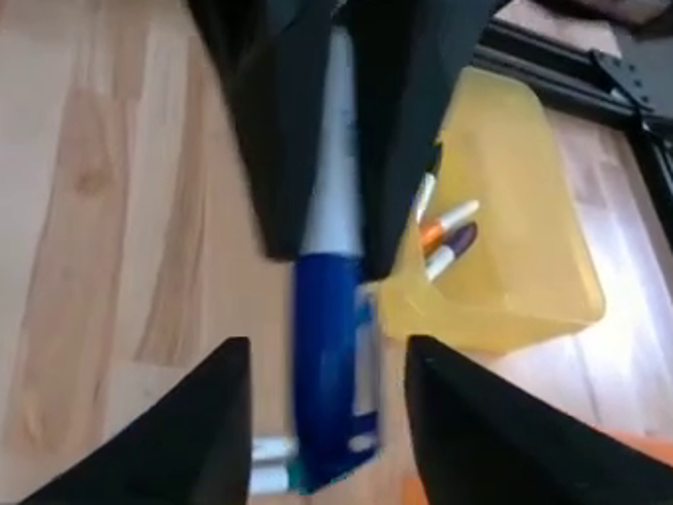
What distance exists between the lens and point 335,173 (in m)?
0.114

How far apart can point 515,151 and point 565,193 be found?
0.062 meters

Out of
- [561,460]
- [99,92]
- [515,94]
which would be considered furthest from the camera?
[515,94]

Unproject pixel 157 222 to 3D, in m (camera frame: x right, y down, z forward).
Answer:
(-0.100, -0.017, 0.352)

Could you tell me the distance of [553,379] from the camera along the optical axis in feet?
1.415

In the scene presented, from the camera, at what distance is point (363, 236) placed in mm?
113

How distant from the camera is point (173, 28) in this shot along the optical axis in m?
0.432

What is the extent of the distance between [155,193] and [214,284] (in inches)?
2.51

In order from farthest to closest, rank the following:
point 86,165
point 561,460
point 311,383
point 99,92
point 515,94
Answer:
point 515,94
point 99,92
point 86,165
point 311,383
point 561,460

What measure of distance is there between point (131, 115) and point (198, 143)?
0.043 metres

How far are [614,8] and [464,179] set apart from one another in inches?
12.80

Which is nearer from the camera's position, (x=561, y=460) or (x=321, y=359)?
(x=561, y=460)

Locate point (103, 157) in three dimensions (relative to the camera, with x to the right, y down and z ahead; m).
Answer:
(-0.133, -0.054, 0.356)

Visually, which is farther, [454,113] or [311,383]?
[454,113]

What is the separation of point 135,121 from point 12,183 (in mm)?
85

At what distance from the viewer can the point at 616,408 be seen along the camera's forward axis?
17.50 inches

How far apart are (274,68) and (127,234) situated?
257 millimetres

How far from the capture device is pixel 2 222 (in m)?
0.310

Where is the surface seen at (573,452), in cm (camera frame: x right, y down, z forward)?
(2.5, 2.1, 7.0)

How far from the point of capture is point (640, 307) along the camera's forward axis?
20.18 inches

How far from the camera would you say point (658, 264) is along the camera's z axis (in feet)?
1.812

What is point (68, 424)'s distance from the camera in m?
0.279
